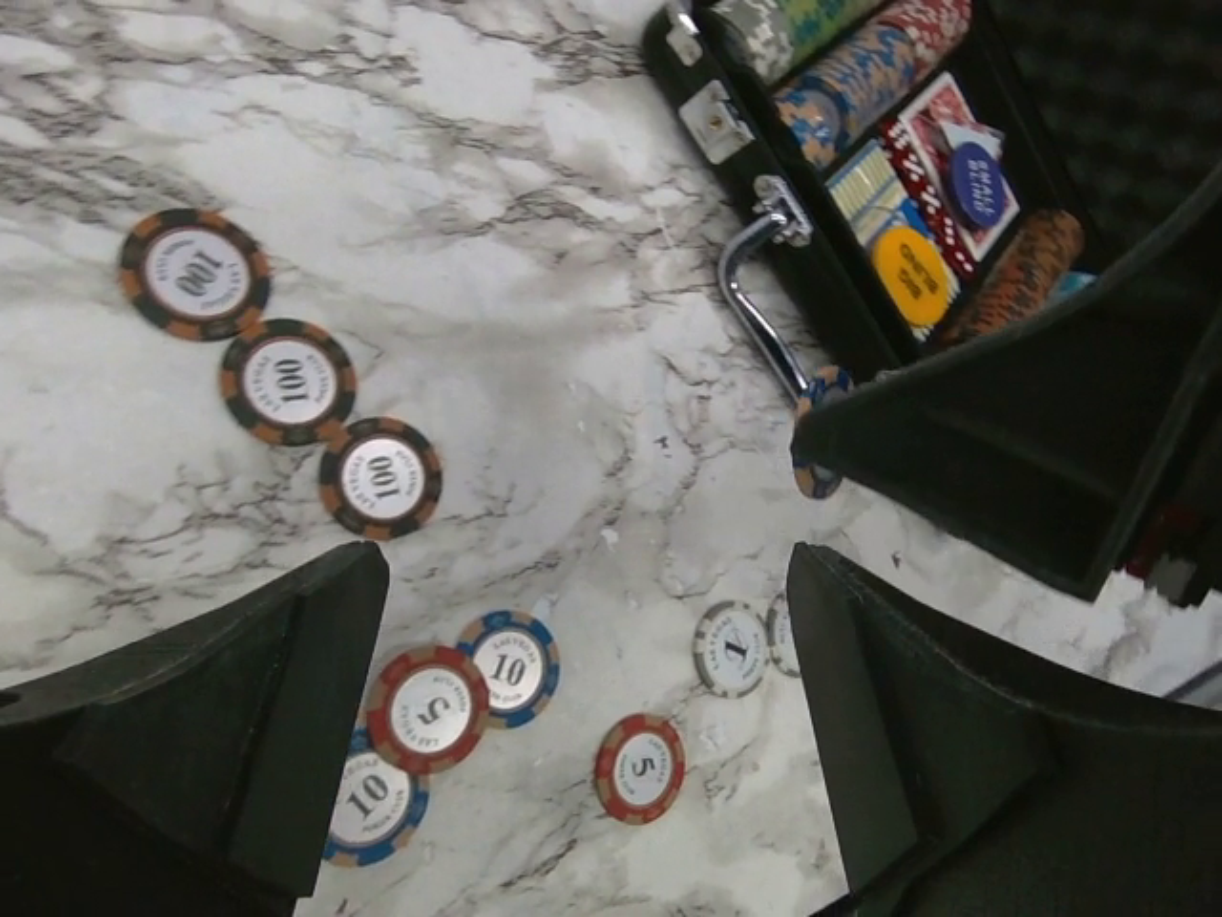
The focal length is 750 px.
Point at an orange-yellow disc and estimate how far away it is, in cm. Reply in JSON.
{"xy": [909, 266], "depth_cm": 34.9}
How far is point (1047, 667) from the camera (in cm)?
8.5
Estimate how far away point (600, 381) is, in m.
0.296
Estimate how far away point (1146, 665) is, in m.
0.513
